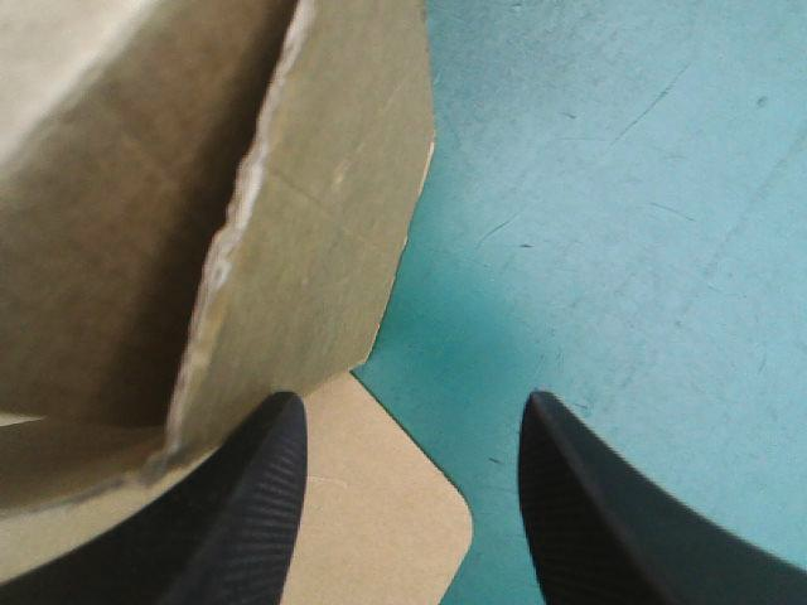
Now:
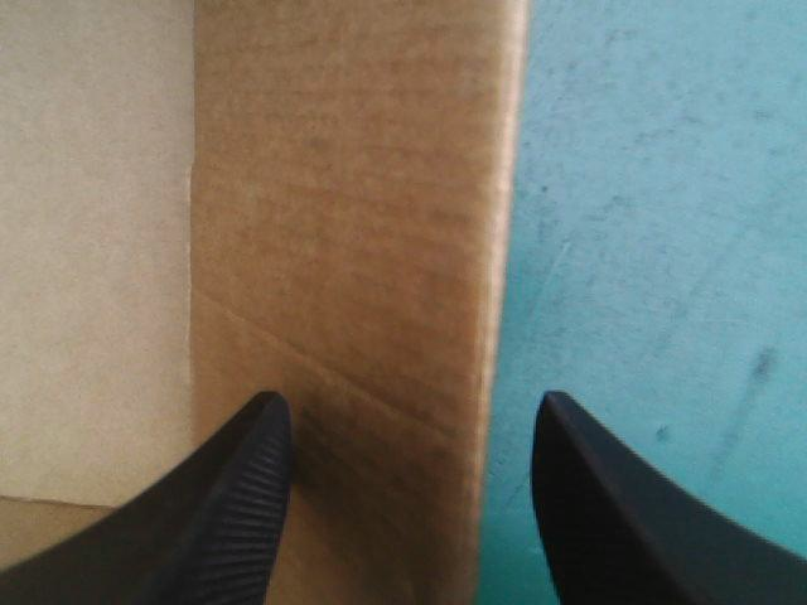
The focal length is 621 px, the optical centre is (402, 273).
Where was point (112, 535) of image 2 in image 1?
on the gripper
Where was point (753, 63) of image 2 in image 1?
out of view
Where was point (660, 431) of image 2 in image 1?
[767, 101]
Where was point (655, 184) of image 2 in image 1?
out of view
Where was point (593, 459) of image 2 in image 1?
on the gripper
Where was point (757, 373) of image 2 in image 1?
out of view
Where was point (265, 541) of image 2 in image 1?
on the gripper
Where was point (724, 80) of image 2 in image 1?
out of view
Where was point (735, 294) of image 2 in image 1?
out of view
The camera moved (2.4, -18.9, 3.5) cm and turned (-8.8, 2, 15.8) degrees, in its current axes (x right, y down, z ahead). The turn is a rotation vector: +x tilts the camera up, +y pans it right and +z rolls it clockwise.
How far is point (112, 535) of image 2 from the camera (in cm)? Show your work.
Same point in image 1: it moves with the camera, so can't triangulate
Depth ≈ 7.3 cm
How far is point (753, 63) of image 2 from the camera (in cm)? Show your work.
Same point in image 1: out of view, so can't triangulate
Depth ≈ 18.2 cm
